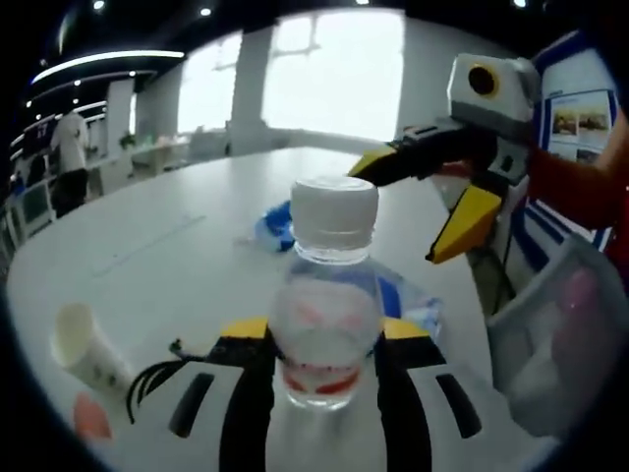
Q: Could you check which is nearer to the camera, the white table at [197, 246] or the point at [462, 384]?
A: point at [462, 384]
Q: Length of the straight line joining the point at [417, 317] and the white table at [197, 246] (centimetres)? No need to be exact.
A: 35
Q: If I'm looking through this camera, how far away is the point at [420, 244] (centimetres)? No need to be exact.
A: 41
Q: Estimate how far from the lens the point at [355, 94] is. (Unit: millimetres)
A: 1948
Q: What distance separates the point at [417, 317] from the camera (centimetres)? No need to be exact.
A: 22
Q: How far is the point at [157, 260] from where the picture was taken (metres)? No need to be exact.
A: 0.26
